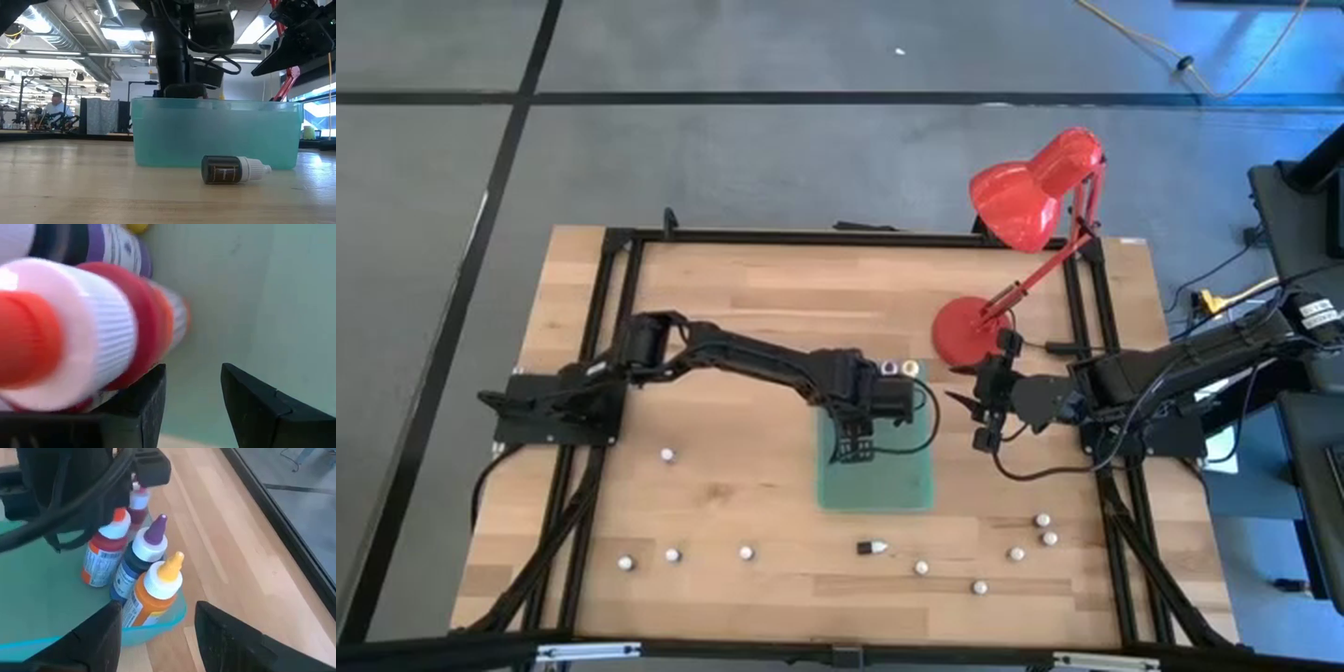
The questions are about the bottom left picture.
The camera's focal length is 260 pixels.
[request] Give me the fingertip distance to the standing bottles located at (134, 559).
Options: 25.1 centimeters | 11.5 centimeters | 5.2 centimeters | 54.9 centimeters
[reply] 11.5 centimeters
